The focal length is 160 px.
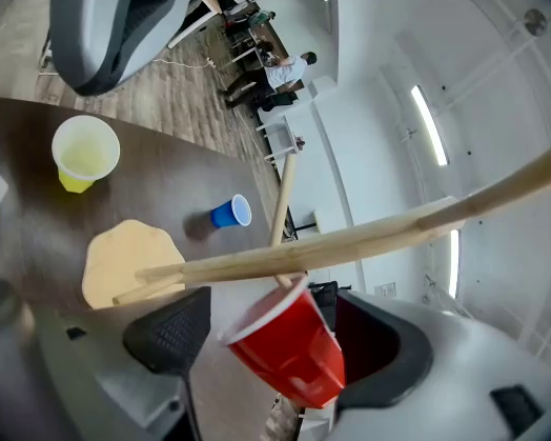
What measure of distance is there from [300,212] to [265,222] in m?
3.148

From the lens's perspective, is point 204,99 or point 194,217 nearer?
point 194,217

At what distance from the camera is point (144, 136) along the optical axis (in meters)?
0.216

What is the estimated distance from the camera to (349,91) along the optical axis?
2808 mm

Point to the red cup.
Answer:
(292, 352)

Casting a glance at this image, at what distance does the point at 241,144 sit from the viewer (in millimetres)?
2379

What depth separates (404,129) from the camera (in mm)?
2410

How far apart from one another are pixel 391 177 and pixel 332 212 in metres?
1.510

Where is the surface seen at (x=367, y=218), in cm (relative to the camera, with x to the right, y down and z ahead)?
(201.7, -3.1, 322.3)

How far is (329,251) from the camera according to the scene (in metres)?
0.088

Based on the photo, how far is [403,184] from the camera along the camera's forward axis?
9.354 feet

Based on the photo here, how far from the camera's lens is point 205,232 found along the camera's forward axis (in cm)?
33.0

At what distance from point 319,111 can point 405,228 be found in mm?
4085

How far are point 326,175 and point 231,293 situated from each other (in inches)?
138.68

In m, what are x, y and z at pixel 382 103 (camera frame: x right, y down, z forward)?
(2.399, -2.555, 2.644)

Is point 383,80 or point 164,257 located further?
point 383,80

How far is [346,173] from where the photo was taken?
323.2 centimetres

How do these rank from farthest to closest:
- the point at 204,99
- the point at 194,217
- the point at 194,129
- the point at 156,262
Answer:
the point at 204,99 → the point at 194,129 → the point at 194,217 → the point at 156,262
